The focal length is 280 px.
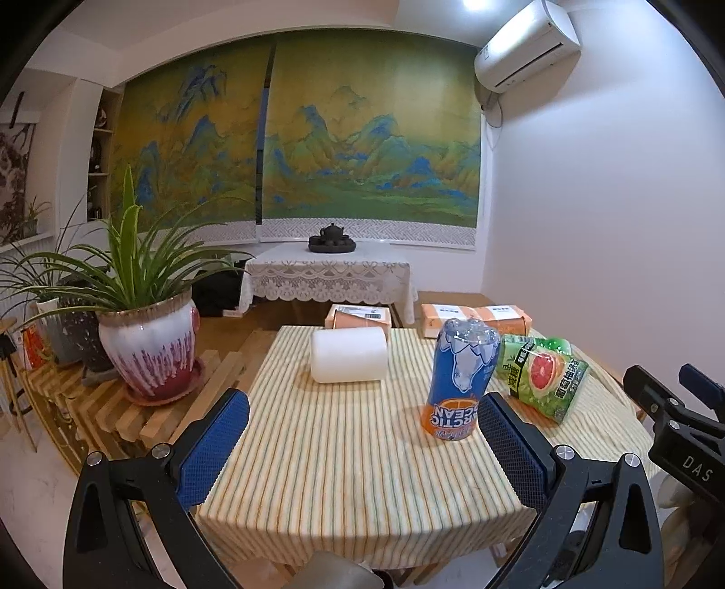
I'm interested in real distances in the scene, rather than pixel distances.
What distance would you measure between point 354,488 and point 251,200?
186.8cm

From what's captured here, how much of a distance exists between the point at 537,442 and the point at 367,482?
0.662ft

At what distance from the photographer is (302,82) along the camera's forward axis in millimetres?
1403

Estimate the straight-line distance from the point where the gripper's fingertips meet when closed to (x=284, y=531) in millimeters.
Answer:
164

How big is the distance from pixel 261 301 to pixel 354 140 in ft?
3.910

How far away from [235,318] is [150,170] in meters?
1.533

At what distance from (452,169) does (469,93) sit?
2.137ft

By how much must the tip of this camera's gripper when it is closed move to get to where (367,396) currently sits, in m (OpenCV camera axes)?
(0.005, 0.080, 0.223)

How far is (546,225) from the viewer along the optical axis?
117.2cm

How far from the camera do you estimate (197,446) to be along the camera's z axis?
0.067m

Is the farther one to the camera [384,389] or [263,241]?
[263,241]

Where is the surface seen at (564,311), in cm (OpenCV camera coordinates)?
(94.1, 1.2, 106.1)

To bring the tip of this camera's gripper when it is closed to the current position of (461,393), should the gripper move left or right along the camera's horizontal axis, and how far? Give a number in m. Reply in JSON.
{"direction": "right", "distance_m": 0.096}

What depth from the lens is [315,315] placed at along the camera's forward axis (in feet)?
4.975

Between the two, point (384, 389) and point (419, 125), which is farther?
point (419, 125)

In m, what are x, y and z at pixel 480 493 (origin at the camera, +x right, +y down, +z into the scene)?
(0.111, 0.175, 0.205)

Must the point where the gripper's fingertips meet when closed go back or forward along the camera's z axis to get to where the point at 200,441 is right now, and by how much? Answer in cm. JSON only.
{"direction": "back", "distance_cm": 6.1}

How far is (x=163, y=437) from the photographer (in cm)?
26.3

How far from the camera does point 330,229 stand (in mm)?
1384

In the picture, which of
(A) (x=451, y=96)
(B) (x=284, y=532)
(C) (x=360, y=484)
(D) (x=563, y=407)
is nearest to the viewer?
(B) (x=284, y=532)

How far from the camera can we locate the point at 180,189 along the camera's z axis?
5.230 ft

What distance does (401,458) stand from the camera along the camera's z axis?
255mm

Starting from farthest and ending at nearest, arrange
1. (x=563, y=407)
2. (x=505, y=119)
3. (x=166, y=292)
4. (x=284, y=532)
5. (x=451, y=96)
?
(x=451, y=96) → (x=505, y=119) → (x=166, y=292) → (x=563, y=407) → (x=284, y=532)

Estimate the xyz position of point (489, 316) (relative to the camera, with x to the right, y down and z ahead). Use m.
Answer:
(0.249, 0.016, 0.513)

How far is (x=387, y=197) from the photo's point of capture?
173.4 cm

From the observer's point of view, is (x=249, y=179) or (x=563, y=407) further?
(x=249, y=179)

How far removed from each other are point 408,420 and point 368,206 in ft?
5.416
